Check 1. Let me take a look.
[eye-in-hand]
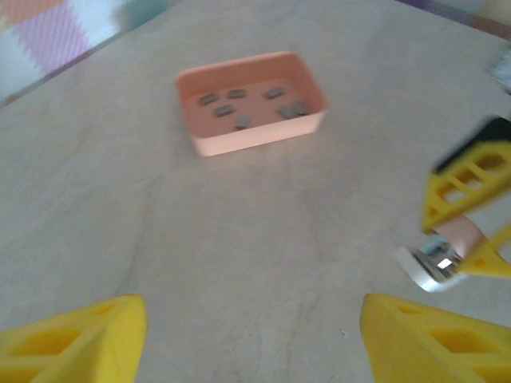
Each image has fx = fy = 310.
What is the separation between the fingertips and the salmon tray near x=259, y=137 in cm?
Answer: 32.1 centimetres
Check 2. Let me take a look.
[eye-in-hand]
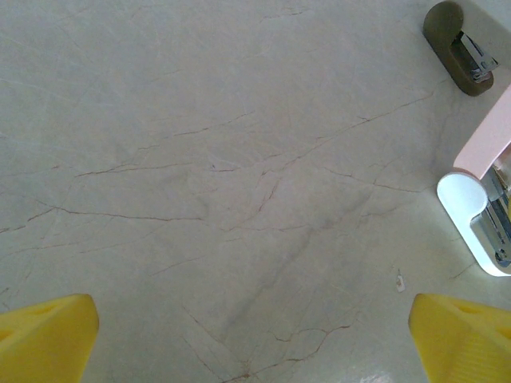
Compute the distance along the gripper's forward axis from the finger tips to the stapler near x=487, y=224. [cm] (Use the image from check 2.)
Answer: 7.3 centimetres
